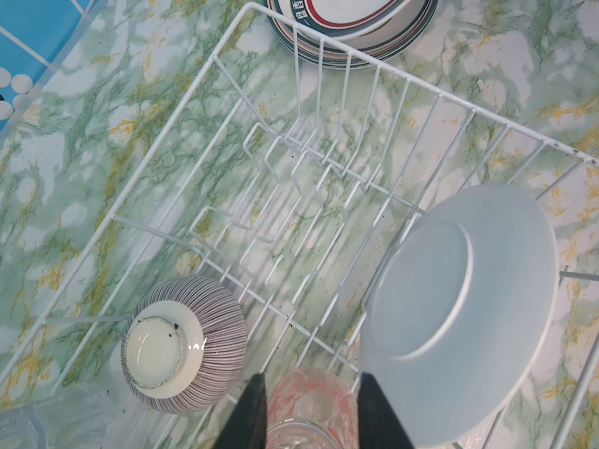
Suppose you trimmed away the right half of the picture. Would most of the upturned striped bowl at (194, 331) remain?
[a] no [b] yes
[b] yes

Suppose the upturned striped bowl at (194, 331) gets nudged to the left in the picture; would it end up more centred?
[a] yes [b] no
[b] no

